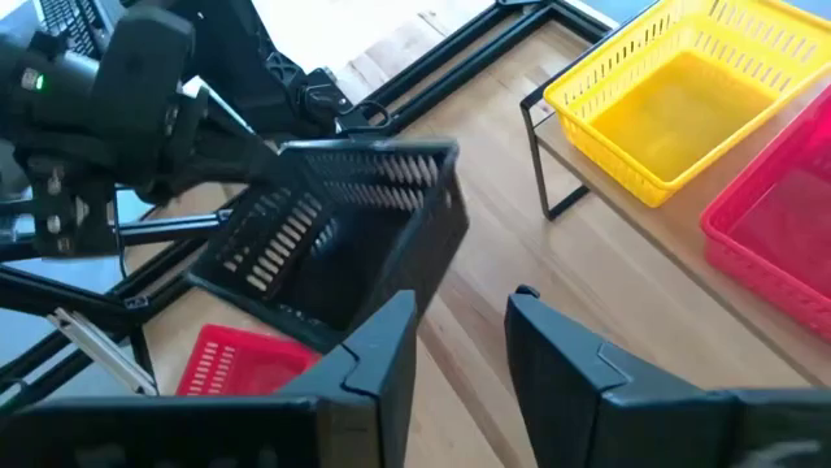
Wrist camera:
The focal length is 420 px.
From the fingertips, how far forward (along the gripper axis) is the red basket near column 766, row 221, in inches?
6.7

Estimate how much forward motion is left before the fingertips draw level with the yellow basket near column 694, row 76. (Unit: inches)
10.3

Say whether the red basket near column 766, row 221 is left of the gripper.
No.

How far is the yellow basket near column 694, row 76 displaced vertically from the end effector's aim, in the end effector frame, in inches?
up 2.3

Operator check: the yellow basket near column 694, row 76 left or right of TCP?
right

